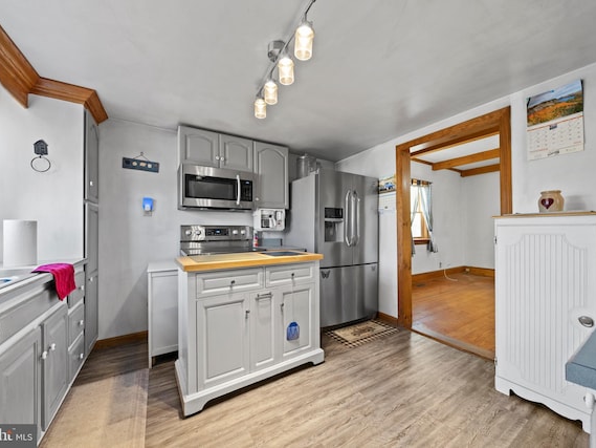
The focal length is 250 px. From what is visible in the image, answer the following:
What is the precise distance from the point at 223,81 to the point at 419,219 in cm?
472

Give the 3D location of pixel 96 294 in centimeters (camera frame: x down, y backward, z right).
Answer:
(68, -245, -195)

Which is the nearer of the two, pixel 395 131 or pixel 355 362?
pixel 355 362

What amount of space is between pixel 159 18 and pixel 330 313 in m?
2.88

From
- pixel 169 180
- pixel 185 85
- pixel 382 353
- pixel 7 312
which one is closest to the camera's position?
pixel 7 312

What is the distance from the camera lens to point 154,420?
154cm

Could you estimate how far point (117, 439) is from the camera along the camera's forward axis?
141 centimetres

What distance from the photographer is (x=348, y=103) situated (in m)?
2.31

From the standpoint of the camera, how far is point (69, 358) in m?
1.72

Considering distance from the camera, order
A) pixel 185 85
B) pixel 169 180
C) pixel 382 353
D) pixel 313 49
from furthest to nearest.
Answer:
pixel 169 180, pixel 382 353, pixel 185 85, pixel 313 49

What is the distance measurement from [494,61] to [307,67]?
50.6 inches

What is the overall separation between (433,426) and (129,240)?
306cm

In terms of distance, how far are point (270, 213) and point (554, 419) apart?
2.90 m

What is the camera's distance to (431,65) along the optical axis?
175cm

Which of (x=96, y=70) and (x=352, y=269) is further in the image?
(x=352, y=269)

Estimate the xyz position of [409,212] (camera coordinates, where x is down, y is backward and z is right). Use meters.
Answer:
(-0.14, -3.08, 1.38)

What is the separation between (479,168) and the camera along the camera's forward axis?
5.67 metres

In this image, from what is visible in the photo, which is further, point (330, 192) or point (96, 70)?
point (330, 192)

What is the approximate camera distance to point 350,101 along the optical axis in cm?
227

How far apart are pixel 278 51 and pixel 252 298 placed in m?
1.65

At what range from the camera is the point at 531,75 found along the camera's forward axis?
6.05 feet

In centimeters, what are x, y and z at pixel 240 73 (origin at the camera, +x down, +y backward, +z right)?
(-110, -184, -42)

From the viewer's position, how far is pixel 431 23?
1.38 meters
